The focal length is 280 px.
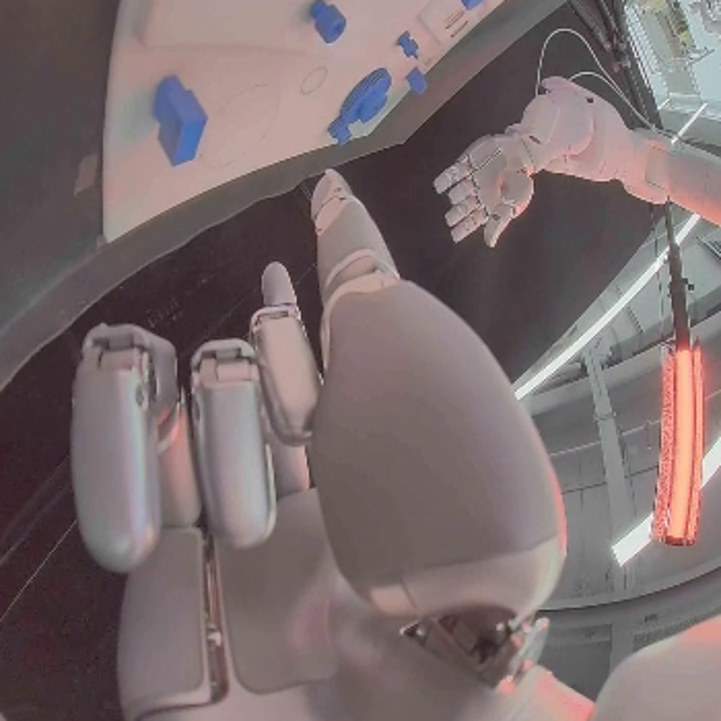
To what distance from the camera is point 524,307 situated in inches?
47.26

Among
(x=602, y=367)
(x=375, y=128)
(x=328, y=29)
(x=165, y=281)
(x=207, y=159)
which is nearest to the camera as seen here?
(x=328, y=29)

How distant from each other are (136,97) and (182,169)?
0.072 m

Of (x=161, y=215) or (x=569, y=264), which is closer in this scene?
(x=161, y=215)

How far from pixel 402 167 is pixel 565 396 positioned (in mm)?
2708

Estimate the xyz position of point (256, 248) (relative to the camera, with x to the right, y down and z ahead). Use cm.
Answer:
(-32.3, -27.3, 79.4)

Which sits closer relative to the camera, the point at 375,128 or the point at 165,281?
the point at 375,128

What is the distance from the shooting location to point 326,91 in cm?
18.3

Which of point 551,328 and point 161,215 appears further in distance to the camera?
point 551,328

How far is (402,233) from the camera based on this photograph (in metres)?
1.079

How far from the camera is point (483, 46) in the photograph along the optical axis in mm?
336

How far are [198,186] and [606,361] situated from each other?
3.278m

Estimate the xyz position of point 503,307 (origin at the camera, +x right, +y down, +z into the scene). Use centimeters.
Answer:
(68.0, -18.7, 121.0)

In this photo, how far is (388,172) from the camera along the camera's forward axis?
957mm

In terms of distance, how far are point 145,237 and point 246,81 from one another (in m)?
0.124

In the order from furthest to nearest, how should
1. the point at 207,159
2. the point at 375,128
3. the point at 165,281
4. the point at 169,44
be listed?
the point at 165,281, the point at 375,128, the point at 207,159, the point at 169,44

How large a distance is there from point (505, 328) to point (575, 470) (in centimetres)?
202.6

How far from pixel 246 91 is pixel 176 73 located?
54mm

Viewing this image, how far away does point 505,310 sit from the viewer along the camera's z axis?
1.216 metres

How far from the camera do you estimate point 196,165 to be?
0.143 metres

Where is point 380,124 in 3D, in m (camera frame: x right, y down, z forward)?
(0.034, -0.317, 0.399)

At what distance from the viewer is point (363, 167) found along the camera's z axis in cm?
95.2

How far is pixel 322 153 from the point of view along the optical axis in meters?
0.326
